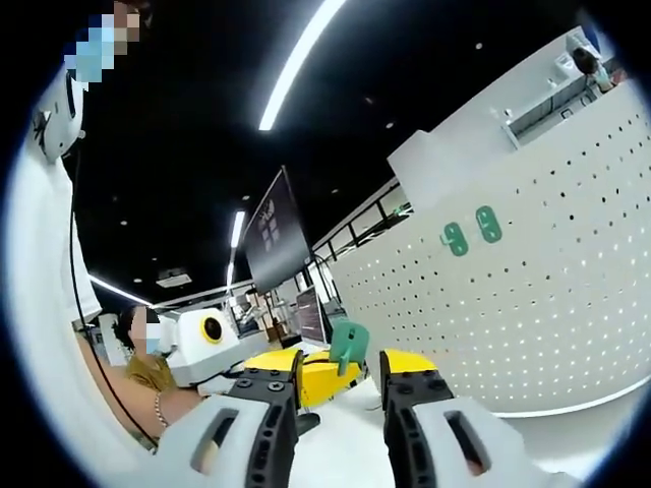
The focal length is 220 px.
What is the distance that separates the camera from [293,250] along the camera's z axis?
0.715m

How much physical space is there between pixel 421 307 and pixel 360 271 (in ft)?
0.480

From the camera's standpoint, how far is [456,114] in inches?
81.50

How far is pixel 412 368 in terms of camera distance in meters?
0.083

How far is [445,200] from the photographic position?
9.86 inches

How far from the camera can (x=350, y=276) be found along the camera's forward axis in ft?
1.484

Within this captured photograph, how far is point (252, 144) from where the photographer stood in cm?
210.9

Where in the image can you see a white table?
(570, 437)

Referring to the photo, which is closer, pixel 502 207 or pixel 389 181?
pixel 502 207

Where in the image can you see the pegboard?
[550,305]

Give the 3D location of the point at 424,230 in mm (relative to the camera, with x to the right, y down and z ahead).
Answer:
(123, -28, 286)

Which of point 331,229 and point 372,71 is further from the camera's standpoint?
point 331,229

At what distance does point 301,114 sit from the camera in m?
1.983

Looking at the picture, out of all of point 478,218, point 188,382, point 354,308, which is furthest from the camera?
point 354,308

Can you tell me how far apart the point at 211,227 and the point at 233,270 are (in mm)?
2018

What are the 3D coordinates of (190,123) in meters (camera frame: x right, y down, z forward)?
(-1.422, -1.229, 1.452)

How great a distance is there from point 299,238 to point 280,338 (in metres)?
3.992

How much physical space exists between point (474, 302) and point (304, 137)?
2.602m

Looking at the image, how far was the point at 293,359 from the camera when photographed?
0.091m
